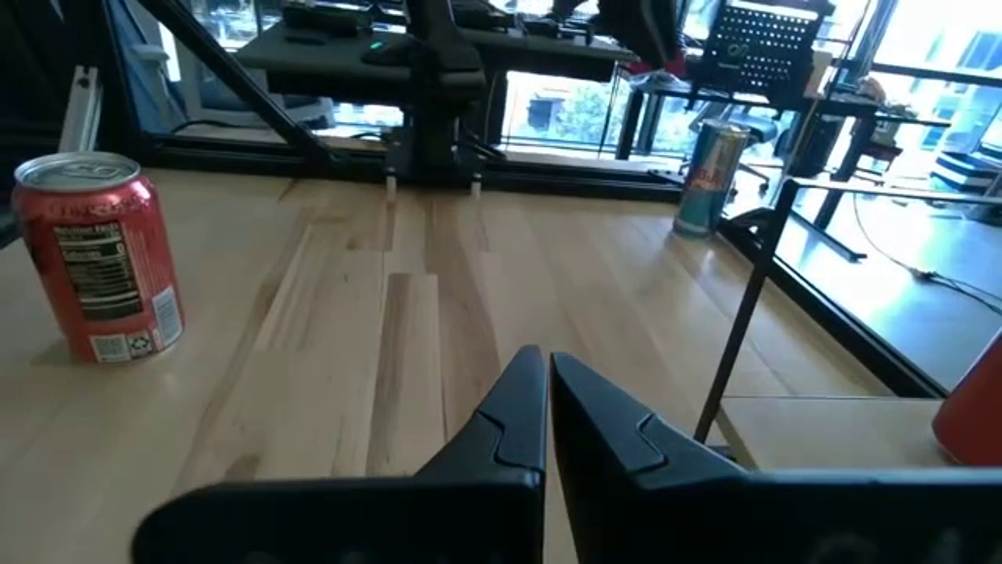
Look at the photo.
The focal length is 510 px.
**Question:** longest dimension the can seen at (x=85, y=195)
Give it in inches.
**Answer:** about 5.0 inches

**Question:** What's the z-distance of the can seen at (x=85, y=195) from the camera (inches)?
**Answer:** about 10.5 inches

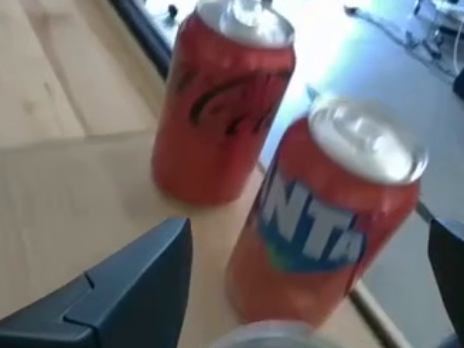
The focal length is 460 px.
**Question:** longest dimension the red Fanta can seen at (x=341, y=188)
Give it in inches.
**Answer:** about 4.4 inches

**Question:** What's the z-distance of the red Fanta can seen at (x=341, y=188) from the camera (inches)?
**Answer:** about 7.0 inches

